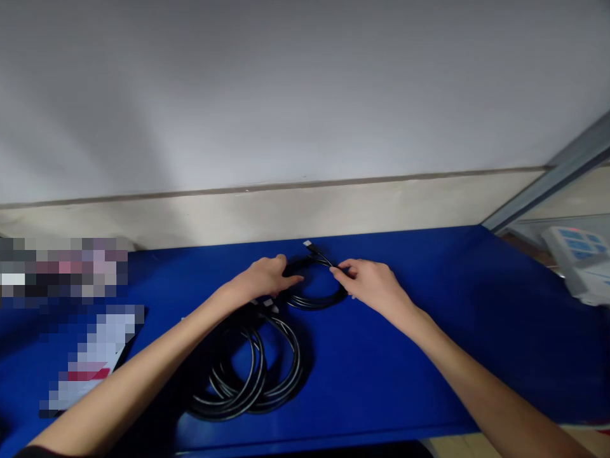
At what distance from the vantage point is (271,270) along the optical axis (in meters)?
0.297

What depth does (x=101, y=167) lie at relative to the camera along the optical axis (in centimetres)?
26.6

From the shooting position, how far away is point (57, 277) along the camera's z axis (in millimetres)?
291

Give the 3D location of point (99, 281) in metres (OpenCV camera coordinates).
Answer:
(-0.397, 0.137, 0.323)

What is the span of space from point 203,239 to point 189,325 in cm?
26.6

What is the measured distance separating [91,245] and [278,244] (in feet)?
1.219

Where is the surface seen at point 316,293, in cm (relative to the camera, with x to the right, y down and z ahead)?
(2.0, 16.5, 39.5)

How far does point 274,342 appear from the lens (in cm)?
30.4

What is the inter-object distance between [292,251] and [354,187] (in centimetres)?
21.1

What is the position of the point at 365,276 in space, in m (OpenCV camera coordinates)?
(0.093, 0.100, 0.339)

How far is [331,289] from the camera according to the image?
40.4 centimetres

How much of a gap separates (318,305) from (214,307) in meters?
0.202

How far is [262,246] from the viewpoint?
0.448 meters

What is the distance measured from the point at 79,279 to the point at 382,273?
543mm

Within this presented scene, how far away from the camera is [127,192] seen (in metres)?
0.312

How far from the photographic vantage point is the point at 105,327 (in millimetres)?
301

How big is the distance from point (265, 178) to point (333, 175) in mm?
125

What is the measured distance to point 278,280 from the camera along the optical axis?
0.994 feet
